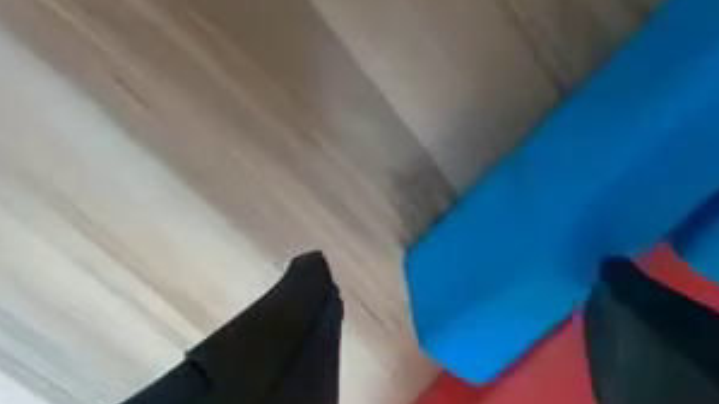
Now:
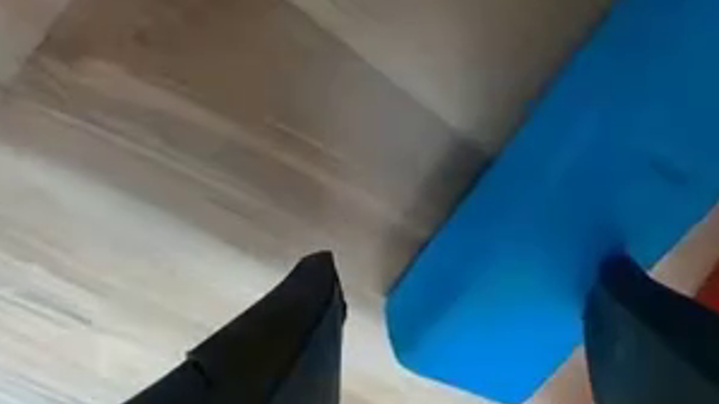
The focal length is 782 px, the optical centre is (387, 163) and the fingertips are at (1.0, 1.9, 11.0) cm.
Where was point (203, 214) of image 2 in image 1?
[98, 86]
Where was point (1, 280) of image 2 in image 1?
out of view
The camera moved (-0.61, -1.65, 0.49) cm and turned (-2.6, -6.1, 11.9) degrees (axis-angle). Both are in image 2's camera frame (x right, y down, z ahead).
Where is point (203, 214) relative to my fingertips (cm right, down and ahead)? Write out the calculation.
Match in image 1: (98, 86)
Lens distortion: small
Corrected for the turn = (98, 86) rotated by (2.6, 6.1, -11.9) degrees = (175, 105)
Shift in y = 105 - 214 = -109 px
Pixels from centre = 105 - 163 = -58 px
Depth = (focal length * move down - pixels from centre * move ahead) / shift = (782 * (-1.65) - (-58) * 0.49) / (-109) = (-1290.3 - (-28.42)) / (-109) = -1261.88 / (-109) = 11.6 cm
Right of the camera = (x - centre x) * depth / focal length = (203 - 387) * 11.6 / 782 = -2.7 cm
Down from the camera = (y - centre y) * depth / focal length = (214 - 163) * 11.6 / 782 = 0.8 cm
From the fingertips = (right, down, depth) - fingertips = (-2.7, 0.8, 11.6) - (1.0, 1.9, 11.0) = (-3.7, -1.1, 0.6) cm
If I closed now, would that point be between the fingertips? maybe
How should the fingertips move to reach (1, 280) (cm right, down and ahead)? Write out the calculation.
Match in image 1: out of view, so can't triangulate
Depth by eye: about 11.5 cm
Right of the camera = (x - centre x) * depth / focal length = (1 - 387) * 11.5 / 782 = -5.7 cm
Down from the camera = (y - centre y) * depth / focal length = (280 - 163) * 11.5 / 782 = 1.7 cm
From the fingertips = (right, down, depth) - fingertips = (-5.7, 1.7, 11.5) - (1.0, 1.9, 11.0) = (-6.7, -0.2, 0.5) cm
If I closed now, would that point be between the fingertips? no
